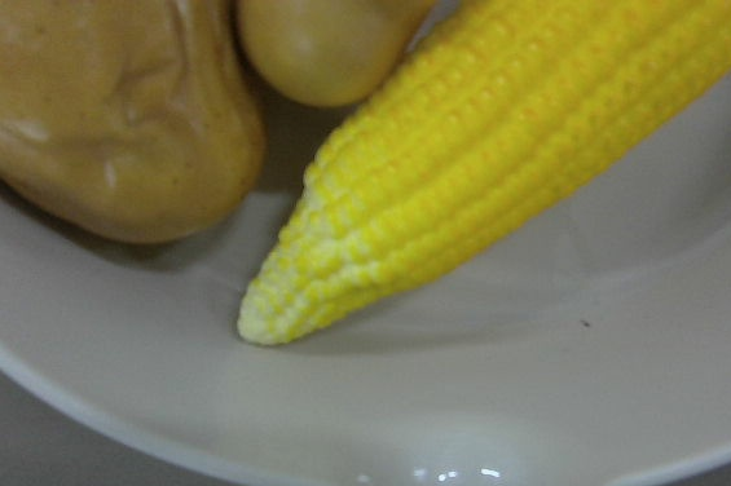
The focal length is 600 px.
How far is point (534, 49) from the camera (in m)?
0.123
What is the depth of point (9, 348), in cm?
10.3
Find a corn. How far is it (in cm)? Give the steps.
Position in the image: (524, 96)
Endpoints: (426, 38), (554, 202)
Size in the image = √((554 − 426)² + (202 − 38)²) = 208 px
Actual size ≈ 4.6 cm
Distance from the camera = focal length × actual size / size in the image = 600 × 4.6 / 208 = 13.3 cm
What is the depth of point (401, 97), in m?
0.131
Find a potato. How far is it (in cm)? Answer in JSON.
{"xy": [133, 128], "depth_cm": 11.9}
